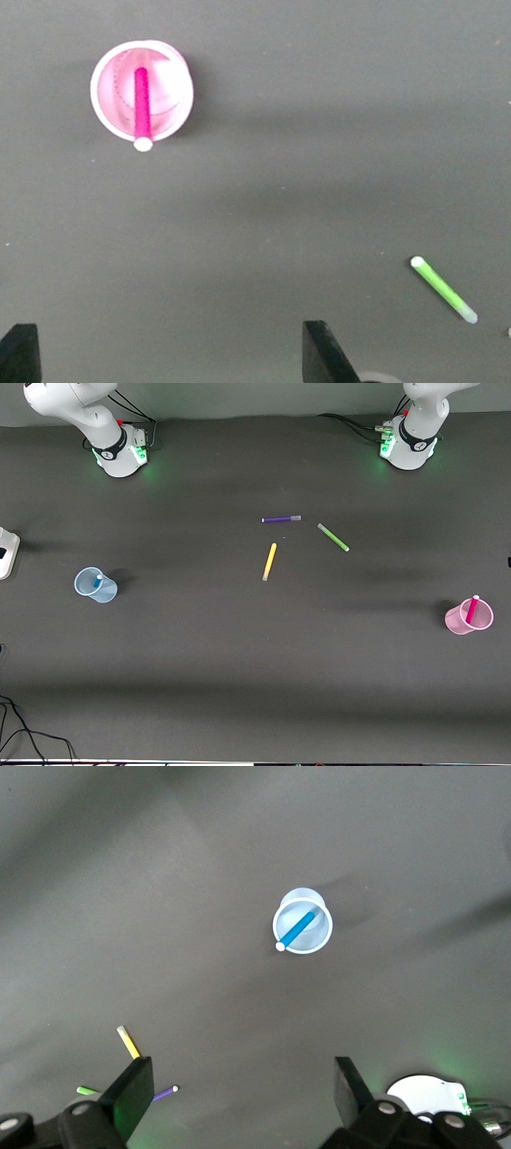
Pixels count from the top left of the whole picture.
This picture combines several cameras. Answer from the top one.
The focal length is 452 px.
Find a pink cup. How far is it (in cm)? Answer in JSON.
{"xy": [170, 99], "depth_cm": 49.5}
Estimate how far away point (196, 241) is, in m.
0.561
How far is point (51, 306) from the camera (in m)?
0.591
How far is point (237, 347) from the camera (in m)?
0.617
